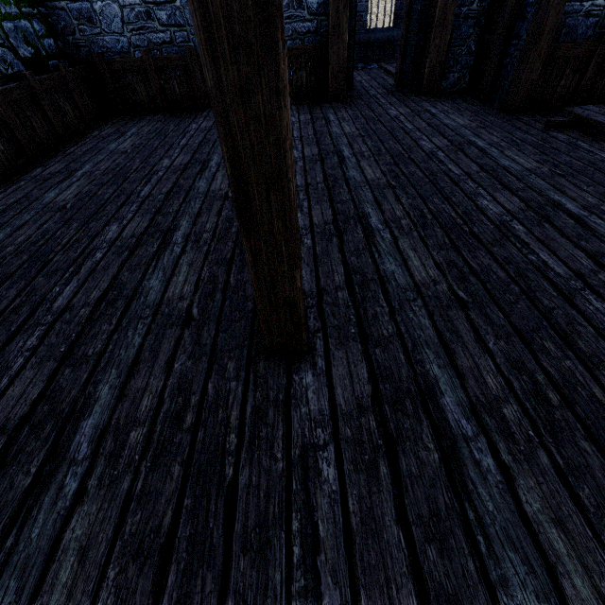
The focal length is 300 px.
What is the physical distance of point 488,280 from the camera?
2355 millimetres

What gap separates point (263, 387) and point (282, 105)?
4.63 feet

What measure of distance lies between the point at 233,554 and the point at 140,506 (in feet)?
1.61

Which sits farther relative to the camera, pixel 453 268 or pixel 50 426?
pixel 453 268

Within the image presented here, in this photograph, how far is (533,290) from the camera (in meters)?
2.25

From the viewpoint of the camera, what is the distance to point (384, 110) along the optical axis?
620 cm

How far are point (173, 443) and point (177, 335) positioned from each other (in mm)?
772

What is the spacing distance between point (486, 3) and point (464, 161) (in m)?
4.71

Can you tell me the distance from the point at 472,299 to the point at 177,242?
266 cm

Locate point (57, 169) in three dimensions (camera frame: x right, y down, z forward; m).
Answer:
(-3.81, -2.06, 4.70)

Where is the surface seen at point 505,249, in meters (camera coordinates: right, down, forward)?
(1.76, -0.46, 2.63)

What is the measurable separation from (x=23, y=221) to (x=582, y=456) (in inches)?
208

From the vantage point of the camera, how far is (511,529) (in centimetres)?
126

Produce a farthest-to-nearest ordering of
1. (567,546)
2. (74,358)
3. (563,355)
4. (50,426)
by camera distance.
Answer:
(74,358) → (563,355) → (50,426) → (567,546)

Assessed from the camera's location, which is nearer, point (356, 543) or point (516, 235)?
point (356, 543)

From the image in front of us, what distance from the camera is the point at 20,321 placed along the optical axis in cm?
231

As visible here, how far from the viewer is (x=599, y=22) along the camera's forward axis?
4785 mm

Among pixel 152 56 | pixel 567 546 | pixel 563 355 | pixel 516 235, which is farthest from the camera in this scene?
pixel 152 56

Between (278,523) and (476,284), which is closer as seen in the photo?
(278,523)

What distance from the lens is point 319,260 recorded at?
2.66 metres

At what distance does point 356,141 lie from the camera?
16.0ft

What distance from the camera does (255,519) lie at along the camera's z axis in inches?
52.4

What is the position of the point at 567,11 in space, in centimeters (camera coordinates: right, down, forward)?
(411, -450, 469)
